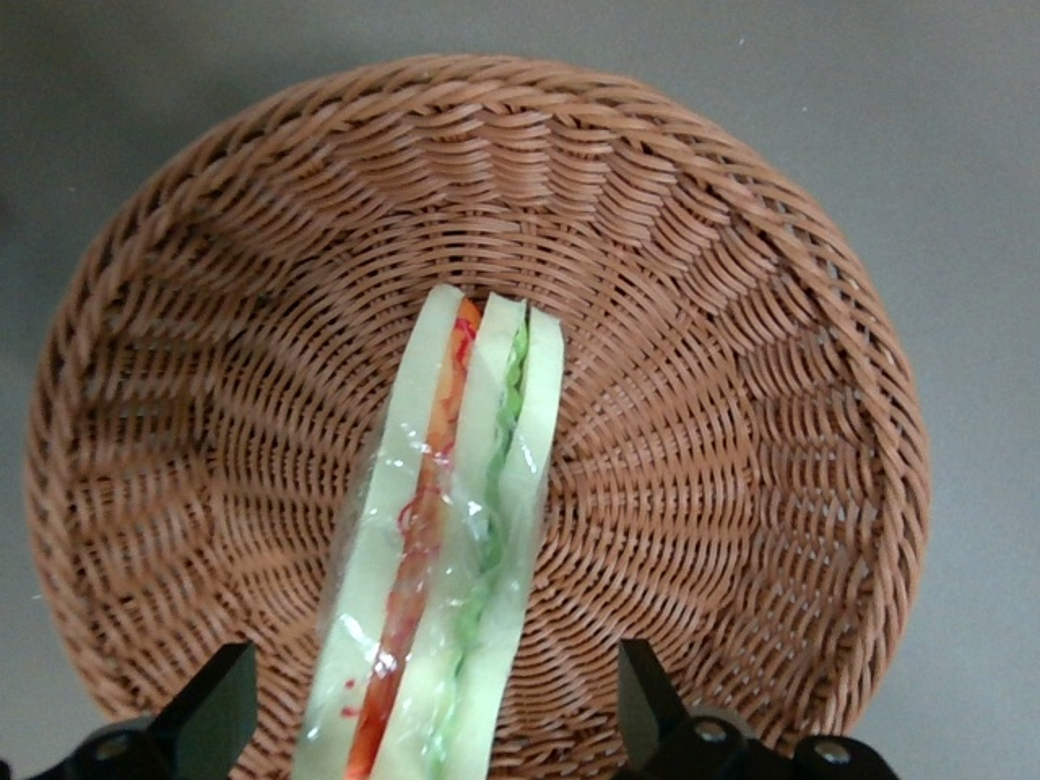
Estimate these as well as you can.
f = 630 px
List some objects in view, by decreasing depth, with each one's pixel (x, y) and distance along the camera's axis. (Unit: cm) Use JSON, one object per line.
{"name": "brown wicker basket", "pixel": [738, 486], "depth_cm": 24.2}
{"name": "wrapped sandwich", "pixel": [429, 589], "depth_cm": 16.5}

